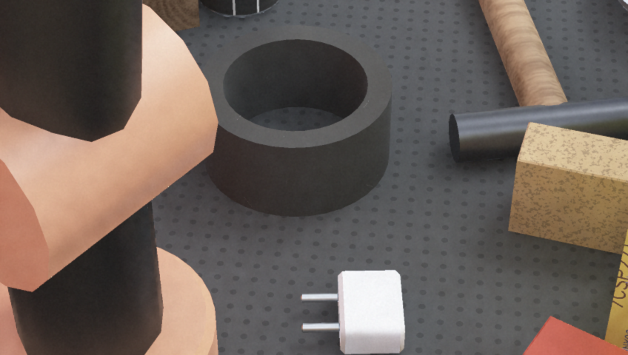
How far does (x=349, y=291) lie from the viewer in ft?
2.207

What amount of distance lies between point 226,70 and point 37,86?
0.841 ft

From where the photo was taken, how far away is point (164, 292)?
650 millimetres

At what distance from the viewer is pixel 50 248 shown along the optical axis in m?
0.517

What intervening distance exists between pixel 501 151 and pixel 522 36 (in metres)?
0.087

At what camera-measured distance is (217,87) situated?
0.738 meters

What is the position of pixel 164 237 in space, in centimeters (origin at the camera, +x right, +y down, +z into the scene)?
(-7.7, 3.1, 72.5)

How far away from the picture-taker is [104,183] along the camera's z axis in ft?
1.738

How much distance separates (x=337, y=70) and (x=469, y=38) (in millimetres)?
112

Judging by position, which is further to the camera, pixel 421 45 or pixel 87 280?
pixel 421 45

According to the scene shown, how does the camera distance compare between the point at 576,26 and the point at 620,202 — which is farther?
the point at 576,26

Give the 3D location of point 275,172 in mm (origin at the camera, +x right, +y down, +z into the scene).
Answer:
(-20, -2, 716)

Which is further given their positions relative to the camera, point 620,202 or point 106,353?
point 620,202

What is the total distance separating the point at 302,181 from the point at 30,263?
213mm

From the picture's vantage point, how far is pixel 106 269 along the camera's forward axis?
57.4cm

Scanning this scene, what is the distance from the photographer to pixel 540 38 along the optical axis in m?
0.815

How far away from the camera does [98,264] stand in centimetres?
57.0
